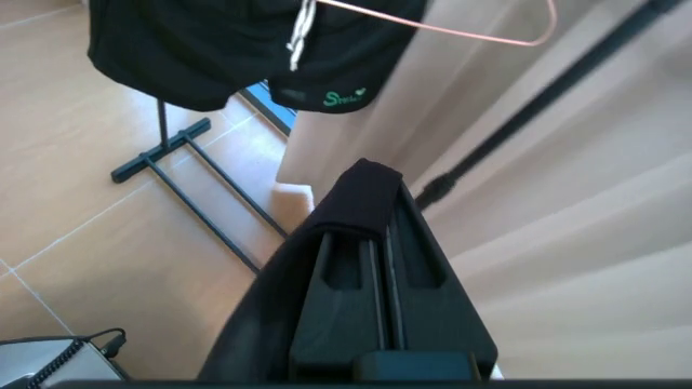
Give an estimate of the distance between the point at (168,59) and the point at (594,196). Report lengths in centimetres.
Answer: 79.6 centimeters
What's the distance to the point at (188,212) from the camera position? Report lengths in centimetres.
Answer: 120.8 centimeters
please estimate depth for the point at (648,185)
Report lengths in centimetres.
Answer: 58.1 centimeters
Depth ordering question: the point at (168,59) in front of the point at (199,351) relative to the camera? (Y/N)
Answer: Y
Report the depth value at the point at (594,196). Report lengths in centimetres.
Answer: 64.1 centimeters
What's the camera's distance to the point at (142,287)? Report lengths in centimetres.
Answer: 106.5 centimeters
